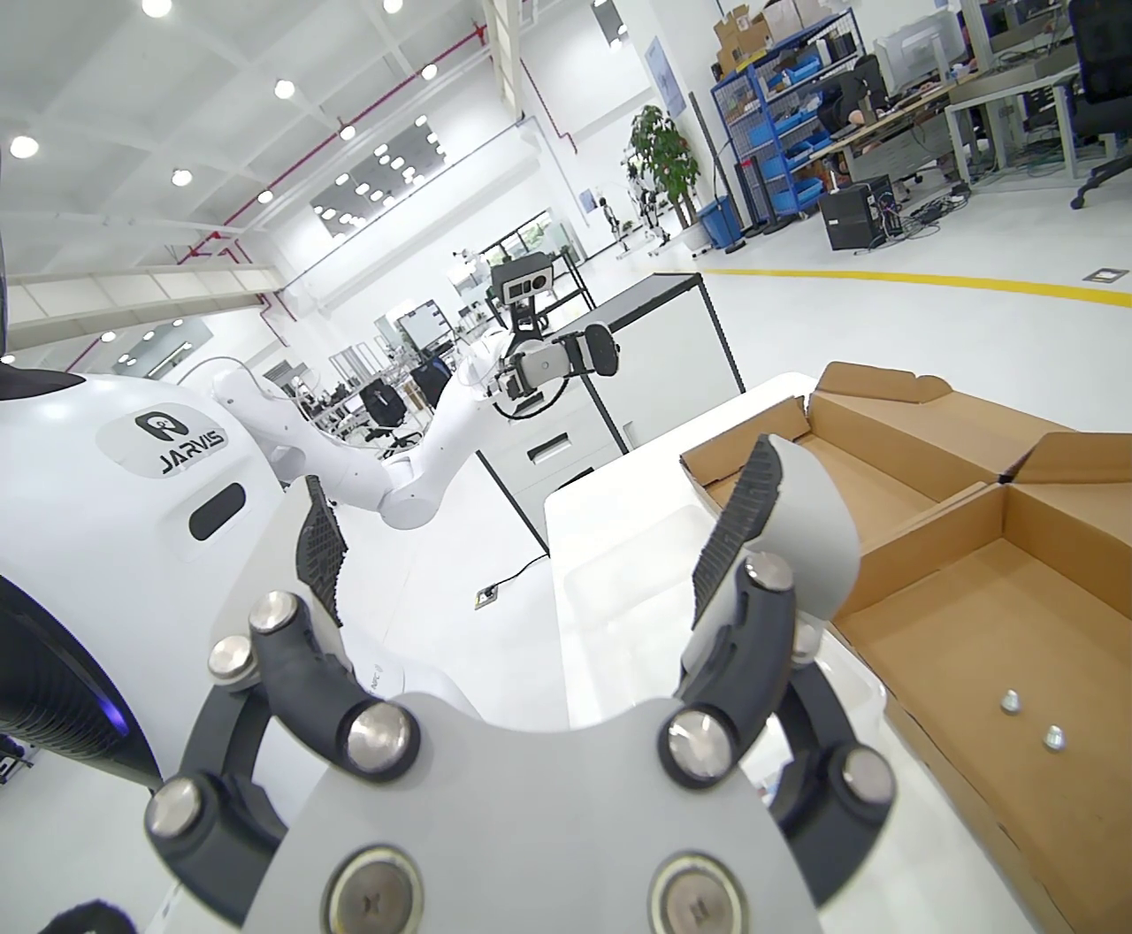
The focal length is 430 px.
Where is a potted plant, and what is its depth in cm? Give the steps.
Location: (666, 154)
Opposite edges: (653, 175), (690, 152)
Span in the image = √((690 - 653)² + (175 - 152)²) = 44 px
Real span ≈ 44.4 cm
Distance = focal length × real span / span in the image = 430 × 44.4 / 44 = 433.9 cm
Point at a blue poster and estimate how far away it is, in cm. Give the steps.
Location: (658, 63)
Opposite edges: (650, 44), (679, 114)
Span in the image = √((679 - 650)² + (114 - 44)²) = 76 px
Real span ≈ 66.6 cm
Distance = focal length × real span / span in the image = 430 × 66.6 / 76 = 376.8 cm
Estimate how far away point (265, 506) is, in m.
0.390
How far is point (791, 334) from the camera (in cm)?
255.5
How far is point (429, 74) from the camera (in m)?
5.207
